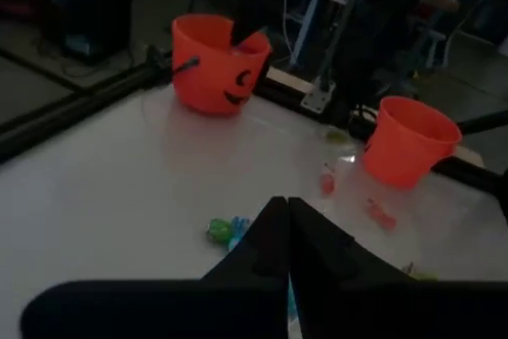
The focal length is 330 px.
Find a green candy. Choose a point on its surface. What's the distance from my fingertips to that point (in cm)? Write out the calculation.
Where the fingertips would meet: at (291, 215), depth ≈ 11.0 cm
Green candy: at (220, 235), depth ≈ 39.5 cm
Forward = object depth - fingertip depth = 39.5 - 11.0 = 28.5 cm
Right of the fingertips ≈ -5.7 cm
Down from the fingertips ≈ 7.3 cm
Total distance = √(forward² + right² + down²) = √(28.5² + (-5.7)² + 7.3²) = 30.0 cm
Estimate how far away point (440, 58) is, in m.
2.747
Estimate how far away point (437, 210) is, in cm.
57.4
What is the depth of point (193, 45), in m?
0.529
